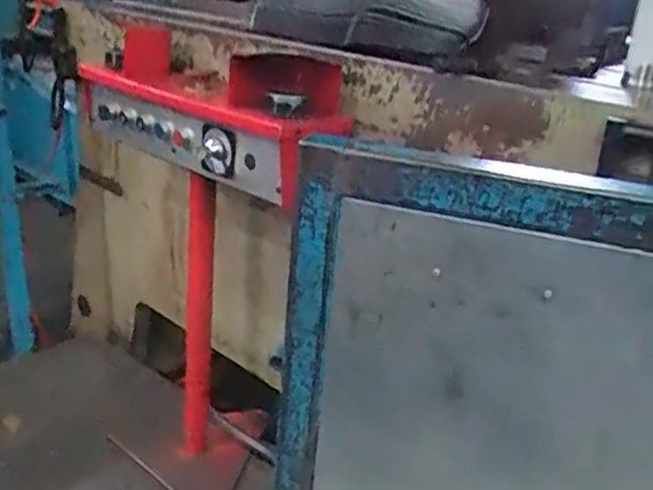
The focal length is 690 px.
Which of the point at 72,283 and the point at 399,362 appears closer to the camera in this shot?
the point at 399,362

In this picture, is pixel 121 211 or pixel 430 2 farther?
pixel 121 211

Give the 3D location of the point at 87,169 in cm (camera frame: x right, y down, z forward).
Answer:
(-59.6, -18.8, 172.1)

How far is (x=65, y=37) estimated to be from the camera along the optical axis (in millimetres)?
1559

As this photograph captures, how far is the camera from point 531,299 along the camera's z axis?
21.18 inches

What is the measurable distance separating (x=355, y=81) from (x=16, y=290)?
1.162 meters

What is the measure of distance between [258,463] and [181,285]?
417mm

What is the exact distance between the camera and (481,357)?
1.889ft

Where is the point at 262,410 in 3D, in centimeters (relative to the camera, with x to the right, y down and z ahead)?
(-14.2, 36.8, 153.8)

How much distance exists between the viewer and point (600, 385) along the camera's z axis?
0.547m

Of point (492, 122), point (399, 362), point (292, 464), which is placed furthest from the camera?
point (492, 122)

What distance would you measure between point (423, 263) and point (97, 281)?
1476 millimetres

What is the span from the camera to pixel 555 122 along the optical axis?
2.708 ft

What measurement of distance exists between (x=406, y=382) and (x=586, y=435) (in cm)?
15.5

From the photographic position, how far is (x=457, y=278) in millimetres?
544

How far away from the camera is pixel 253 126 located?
38.62 inches

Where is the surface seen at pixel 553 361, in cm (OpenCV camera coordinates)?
(18.2, 9.3, 55.3)

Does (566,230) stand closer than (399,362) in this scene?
Yes

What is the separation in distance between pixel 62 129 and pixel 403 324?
1382 millimetres

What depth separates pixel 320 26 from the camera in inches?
44.46

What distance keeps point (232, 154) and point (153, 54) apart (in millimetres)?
325

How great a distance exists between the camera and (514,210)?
0.513 meters

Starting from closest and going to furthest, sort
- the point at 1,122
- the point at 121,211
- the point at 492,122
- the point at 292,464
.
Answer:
1. the point at 292,464
2. the point at 492,122
3. the point at 1,122
4. the point at 121,211
